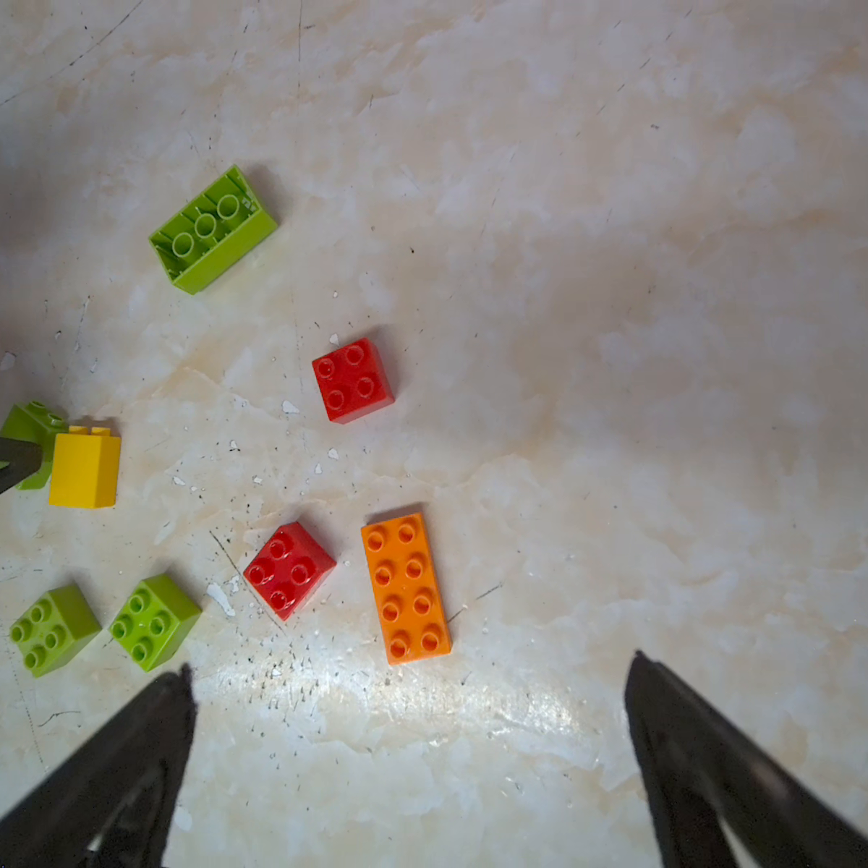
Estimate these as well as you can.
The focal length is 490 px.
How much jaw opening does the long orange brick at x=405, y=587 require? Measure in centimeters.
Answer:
3.2 centimeters
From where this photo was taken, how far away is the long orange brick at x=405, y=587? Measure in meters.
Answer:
0.240 meters
